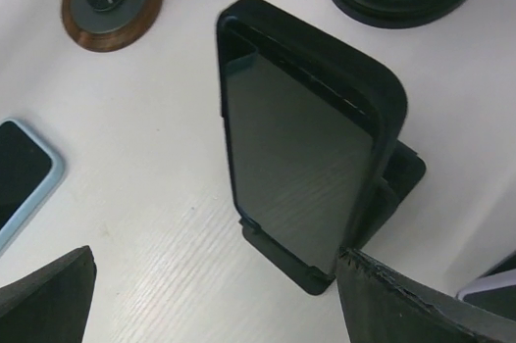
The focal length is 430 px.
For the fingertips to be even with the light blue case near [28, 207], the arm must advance 130 mm.
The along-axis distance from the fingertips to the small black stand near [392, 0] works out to 215 mm.
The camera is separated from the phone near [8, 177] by 341 mm.
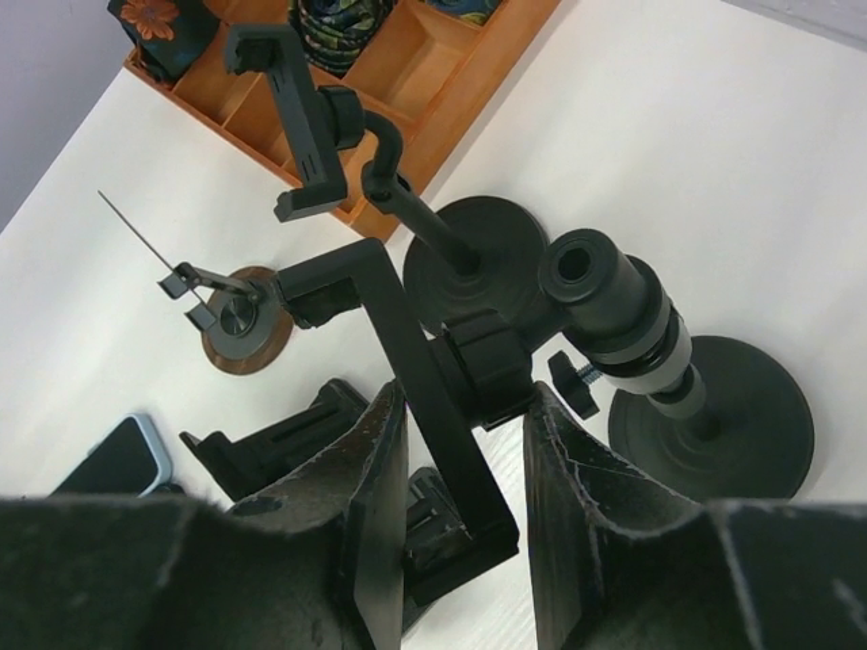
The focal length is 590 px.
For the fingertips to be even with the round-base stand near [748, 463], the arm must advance 66 mm.
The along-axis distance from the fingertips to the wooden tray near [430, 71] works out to 393 mm.
